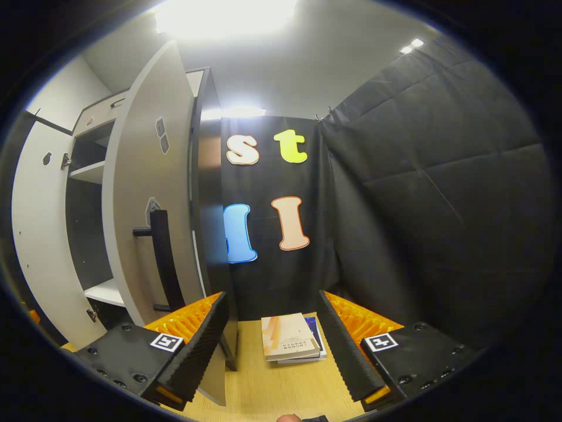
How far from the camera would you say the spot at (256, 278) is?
0.852 meters

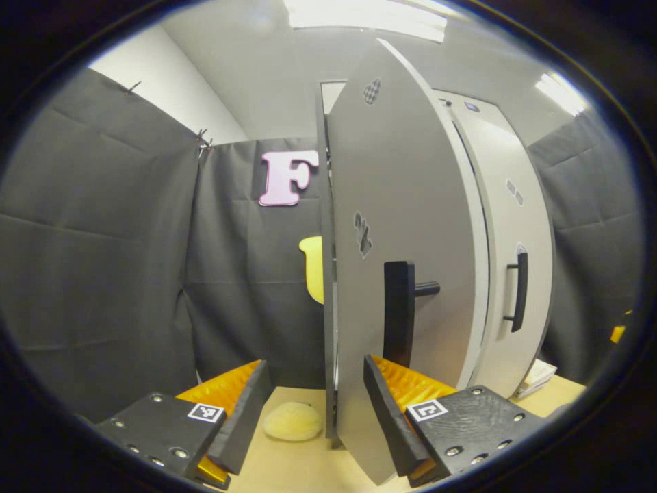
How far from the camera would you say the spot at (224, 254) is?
0.913 meters

